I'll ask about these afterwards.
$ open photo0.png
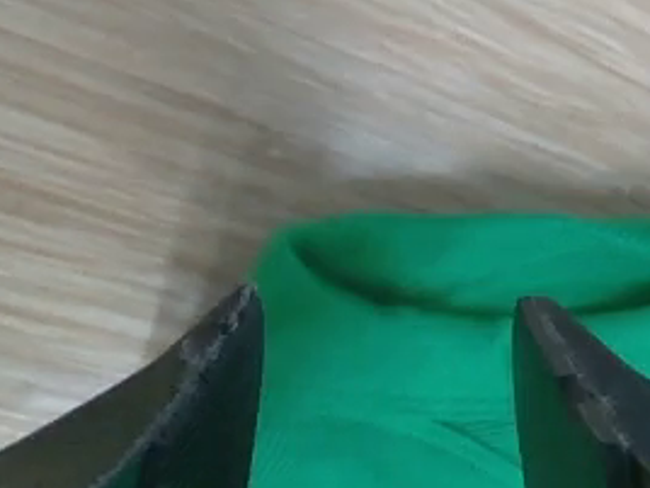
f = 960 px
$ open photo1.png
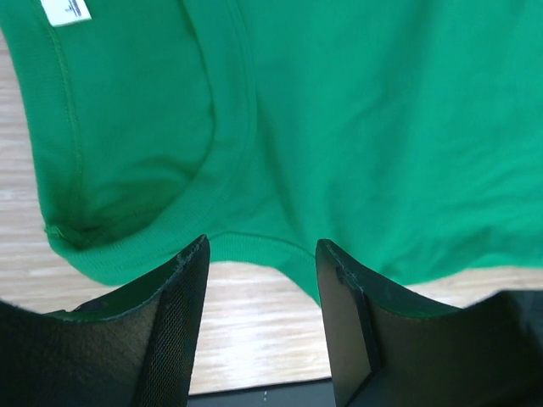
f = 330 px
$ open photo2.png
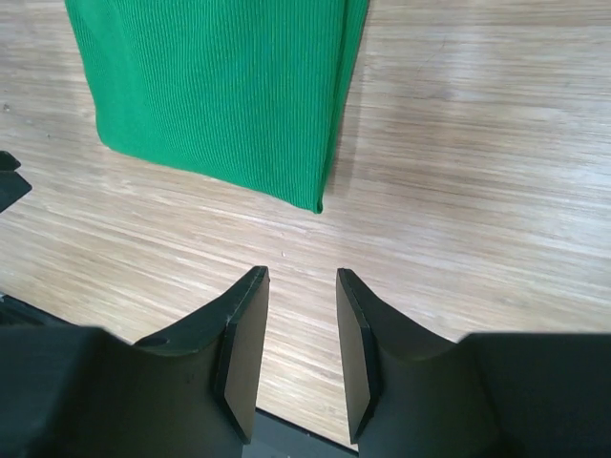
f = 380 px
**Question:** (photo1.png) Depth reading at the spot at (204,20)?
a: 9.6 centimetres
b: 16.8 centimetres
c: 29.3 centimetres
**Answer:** b

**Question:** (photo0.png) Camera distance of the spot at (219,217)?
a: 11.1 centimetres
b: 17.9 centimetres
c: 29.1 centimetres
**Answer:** b

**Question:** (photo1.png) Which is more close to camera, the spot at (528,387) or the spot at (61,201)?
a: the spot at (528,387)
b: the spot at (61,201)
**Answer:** a

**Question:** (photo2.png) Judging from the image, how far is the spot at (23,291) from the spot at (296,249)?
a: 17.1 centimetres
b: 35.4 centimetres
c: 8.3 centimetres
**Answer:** b

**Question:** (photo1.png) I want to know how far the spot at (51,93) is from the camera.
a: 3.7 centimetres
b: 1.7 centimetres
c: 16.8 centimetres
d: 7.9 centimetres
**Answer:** c

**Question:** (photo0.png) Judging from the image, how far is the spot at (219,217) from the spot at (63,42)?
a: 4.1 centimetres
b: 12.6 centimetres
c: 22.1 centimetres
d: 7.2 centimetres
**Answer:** a

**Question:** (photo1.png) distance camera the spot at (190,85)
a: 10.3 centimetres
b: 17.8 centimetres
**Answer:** b

